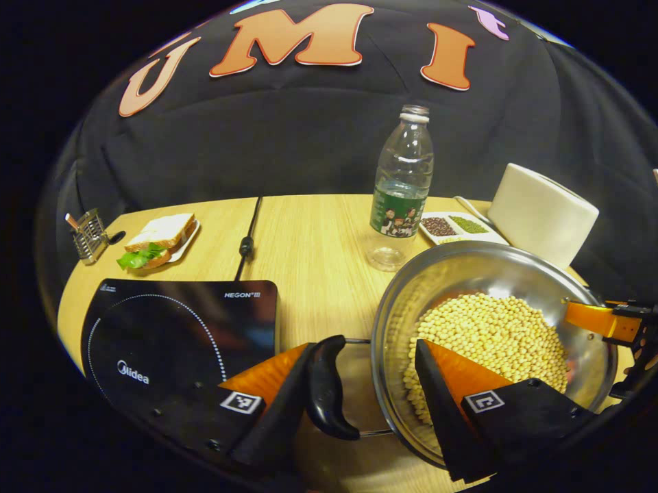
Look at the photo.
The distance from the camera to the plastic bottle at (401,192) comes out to 18.5 cm.
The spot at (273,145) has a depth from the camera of 44.0 cm.
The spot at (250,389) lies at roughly 7.9 cm from the camera.
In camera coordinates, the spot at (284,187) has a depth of 51.0 cm.
